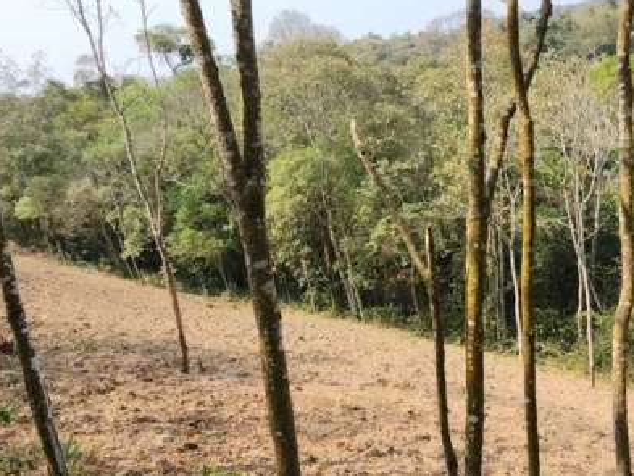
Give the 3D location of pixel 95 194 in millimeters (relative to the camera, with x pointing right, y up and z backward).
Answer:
(-8274, 1589, -22261)

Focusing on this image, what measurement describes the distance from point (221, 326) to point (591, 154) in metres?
10.2

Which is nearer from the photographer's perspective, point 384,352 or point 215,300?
point 384,352

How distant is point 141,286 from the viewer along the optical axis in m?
22.2

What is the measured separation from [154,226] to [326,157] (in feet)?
29.2

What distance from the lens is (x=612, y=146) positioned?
1057 cm

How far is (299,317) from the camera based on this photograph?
1871cm

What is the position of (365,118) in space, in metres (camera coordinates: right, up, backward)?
(1.57, 3.68, -17.33)

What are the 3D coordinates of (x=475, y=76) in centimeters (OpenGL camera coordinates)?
(78, 79, -268)

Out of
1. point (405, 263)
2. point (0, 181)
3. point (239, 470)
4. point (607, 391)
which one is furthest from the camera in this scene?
point (0, 181)

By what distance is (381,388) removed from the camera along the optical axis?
10175 mm

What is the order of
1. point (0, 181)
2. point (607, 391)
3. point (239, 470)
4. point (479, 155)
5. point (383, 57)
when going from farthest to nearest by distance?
point (383, 57)
point (0, 181)
point (607, 391)
point (239, 470)
point (479, 155)

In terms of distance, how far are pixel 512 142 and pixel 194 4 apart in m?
10.6

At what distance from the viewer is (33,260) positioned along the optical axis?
25.8m

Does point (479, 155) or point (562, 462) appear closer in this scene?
point (479, 155)

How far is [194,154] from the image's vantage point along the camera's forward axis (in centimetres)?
2239

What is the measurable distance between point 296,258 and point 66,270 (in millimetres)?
10155

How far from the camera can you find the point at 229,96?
2008 cm

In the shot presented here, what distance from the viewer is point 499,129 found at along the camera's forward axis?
2757 mm

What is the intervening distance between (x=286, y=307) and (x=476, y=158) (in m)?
18.3

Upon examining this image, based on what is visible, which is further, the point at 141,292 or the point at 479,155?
the point at 141,292

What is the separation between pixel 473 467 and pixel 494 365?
37.5ft

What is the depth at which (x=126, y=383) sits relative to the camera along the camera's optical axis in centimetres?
890
